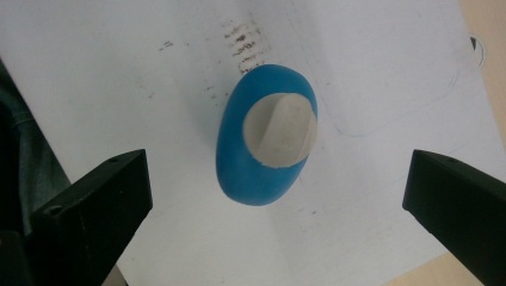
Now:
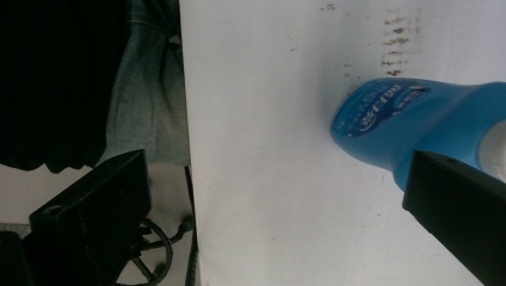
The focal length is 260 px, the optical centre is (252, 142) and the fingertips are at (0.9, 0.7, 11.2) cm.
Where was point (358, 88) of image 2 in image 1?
[228, 102]
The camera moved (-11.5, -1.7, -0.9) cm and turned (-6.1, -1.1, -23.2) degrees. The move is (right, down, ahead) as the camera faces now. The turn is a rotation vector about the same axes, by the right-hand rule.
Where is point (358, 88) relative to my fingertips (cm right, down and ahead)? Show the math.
Same point in image 1: (228, 102)
Lens distortion: small
Corrected for the turn = (228, 102) rotated by (6.1, 1.1, 23.2) degrees = (256, 68)
Parallax in x = 256 - 358 = -102 px
Pixels from centre = 256 - 252 = 4 px
Depth = (focal length * move right - pixels from centre * move ahead) / parallax = (260 * (-11.5) - 4 * (-0.9)) / (-102) = (-2990 - (-3.6)) / (-102) = -2986.4 / (-102) = 29.3 cm
Right of the camera = (x - centre x) * depth / focal length = (358 - 252) * 29.3 / 260 = 11.9 cm
Down from the camera = (y - centre y) * depth / focal length = (88 - 142) * 29.3 / 260 = -6.1 cm
From the fingertips = (right, down, depth) - fingertips = (11.9, -6.1, 29.3) - (0.9, 0.7, 11.2) = (11.0, -6.8, 18.1) cm
Between the fingers? no
